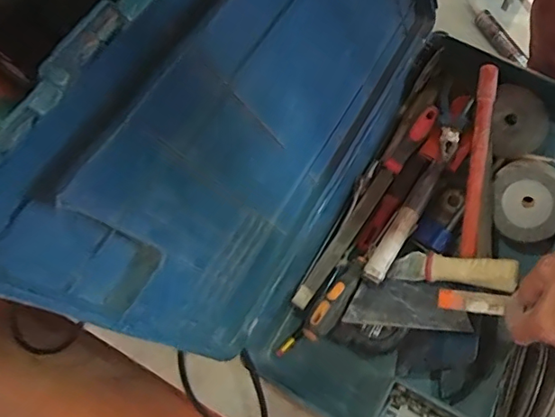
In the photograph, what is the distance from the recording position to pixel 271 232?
1.881 ft

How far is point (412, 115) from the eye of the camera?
68.9 centimetres

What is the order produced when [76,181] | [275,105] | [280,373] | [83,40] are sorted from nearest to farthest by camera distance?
1. [83,40]
2. [76,181]
3. [275,105]
4. [280,373]

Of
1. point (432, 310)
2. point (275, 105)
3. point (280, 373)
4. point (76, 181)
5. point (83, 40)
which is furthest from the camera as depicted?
point (280, 373)

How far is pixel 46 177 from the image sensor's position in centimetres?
38.3

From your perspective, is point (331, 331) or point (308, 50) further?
point (331, 331)

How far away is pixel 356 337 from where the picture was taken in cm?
60.3

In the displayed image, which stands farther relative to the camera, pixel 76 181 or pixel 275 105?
pixel 275 105

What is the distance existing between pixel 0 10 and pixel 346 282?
431 millimetres

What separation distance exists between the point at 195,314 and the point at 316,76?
267 millimetres

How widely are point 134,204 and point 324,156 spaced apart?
9.20 inches

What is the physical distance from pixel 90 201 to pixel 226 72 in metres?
0.144

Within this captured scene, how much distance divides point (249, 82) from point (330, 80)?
0.119 metres

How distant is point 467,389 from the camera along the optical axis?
58.8cm

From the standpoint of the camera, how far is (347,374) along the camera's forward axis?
25.03 inches

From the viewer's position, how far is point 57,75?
32.9 cm

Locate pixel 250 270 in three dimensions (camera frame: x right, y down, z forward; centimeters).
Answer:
(-2.3, 6.4, 56.8)

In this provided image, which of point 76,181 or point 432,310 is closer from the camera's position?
point 76,181

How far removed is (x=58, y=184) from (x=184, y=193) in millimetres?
109

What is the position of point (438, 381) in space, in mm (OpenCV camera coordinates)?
(191, 203, 591)

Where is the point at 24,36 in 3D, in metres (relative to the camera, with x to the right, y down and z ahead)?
(-0.240, -0.172, 0.565)

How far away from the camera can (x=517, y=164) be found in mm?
623

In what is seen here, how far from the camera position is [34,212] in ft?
1.293
